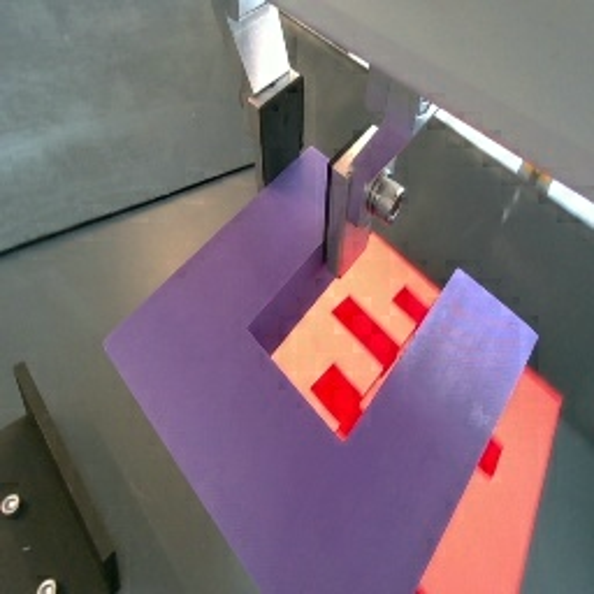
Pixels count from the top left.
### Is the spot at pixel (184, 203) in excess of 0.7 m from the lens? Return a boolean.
False

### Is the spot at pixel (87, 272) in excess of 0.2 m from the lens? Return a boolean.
True

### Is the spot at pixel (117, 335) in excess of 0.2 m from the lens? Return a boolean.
False

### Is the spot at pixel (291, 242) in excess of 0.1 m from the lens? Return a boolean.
True

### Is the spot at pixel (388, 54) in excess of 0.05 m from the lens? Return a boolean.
True

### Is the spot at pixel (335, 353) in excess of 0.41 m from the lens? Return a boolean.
False

